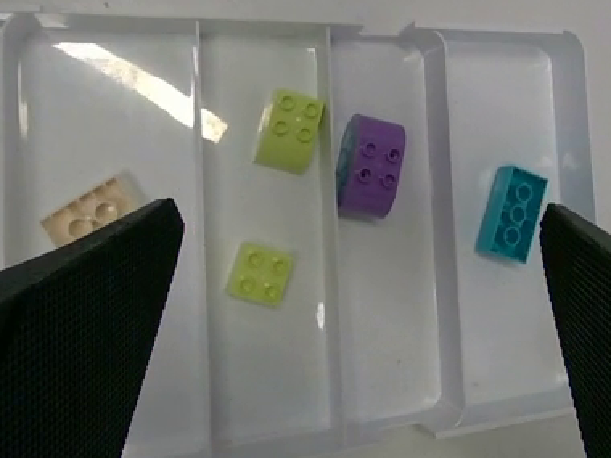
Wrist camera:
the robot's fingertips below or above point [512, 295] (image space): above
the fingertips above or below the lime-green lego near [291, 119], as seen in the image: below
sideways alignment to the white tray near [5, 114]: 21.4 cm to the left
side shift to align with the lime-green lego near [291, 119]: 5.5 cm to the left
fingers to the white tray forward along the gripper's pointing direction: 15.5 cm
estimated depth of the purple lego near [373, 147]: 39.5 cm
